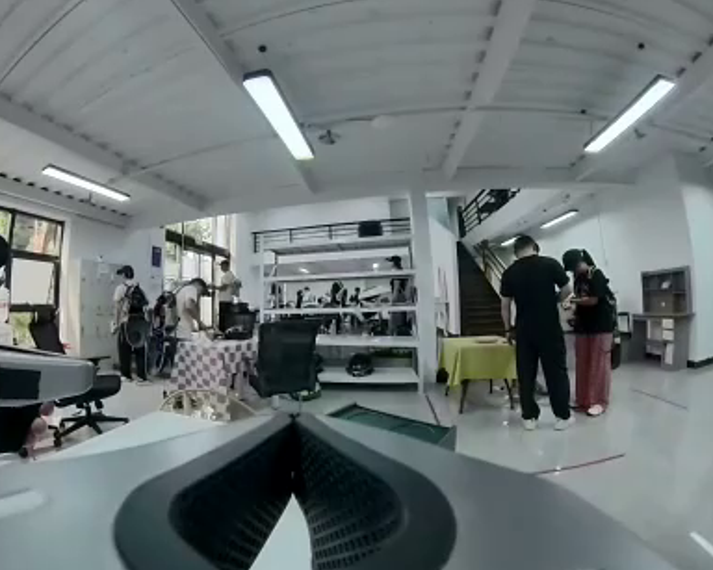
* **point 453,403 camera distance:** 2.86 metres
* **nearer item, point 140,80 vs the box at 387,420:** the box at 387,420
* **estimated 3D distance, the box at 387,420 to point 75,418:** 2.74 metres
* **point 283,192 distance from lens:** 4.10 metres
* **camera depth of point 375,26:** 1.55 metres
